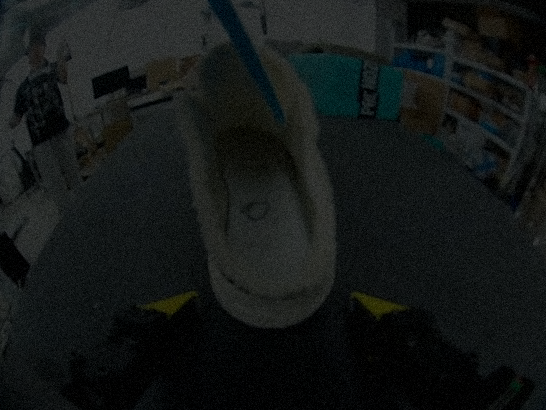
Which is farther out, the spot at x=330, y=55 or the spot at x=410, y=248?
The spot at x=330, y=55.
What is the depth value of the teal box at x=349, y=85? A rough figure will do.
41 centimetres.
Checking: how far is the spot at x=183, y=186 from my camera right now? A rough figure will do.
23 centimetres.
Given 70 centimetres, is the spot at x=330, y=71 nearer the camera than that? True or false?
True.
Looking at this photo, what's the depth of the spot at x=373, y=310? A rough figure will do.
8 centimetres.
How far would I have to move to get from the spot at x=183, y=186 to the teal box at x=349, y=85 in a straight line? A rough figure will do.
40 centimetres.
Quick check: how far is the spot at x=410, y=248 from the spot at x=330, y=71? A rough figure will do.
39 centimetres.
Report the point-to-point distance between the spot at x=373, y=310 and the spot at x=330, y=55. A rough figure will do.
46 centimetres.
